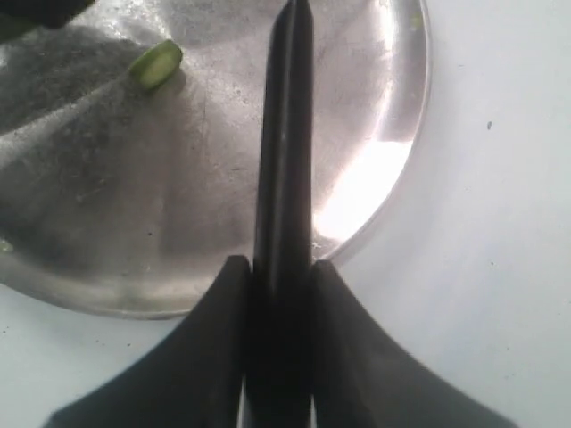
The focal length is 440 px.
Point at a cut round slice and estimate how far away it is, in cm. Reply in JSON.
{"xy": [157, 64], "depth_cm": 20.1}
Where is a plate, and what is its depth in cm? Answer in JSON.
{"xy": [128, 186], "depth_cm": 20.6}
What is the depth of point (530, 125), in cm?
24.6
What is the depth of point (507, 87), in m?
0.248
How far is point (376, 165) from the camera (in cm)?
22.5
